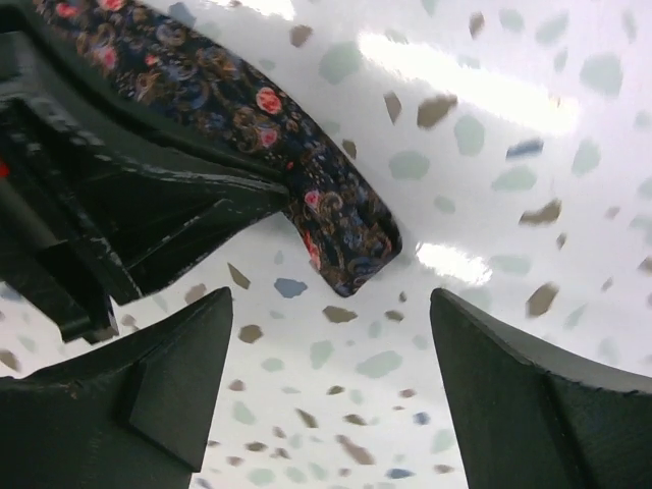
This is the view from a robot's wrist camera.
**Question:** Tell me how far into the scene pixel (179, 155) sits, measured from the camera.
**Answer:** Somewhere near 14.5cm.

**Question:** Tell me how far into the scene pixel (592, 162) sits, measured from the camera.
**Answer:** Somewhere near 18.5cm.

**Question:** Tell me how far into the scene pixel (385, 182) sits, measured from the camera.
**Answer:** Somewhere near 20.2cm.

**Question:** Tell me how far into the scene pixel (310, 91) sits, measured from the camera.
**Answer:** Somewhere near 19.3cm.

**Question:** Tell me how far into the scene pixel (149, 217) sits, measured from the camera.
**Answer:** Somewhere near 14.5cm.

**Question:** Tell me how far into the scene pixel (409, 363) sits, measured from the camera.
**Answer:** Somewhere near 23.6cm.

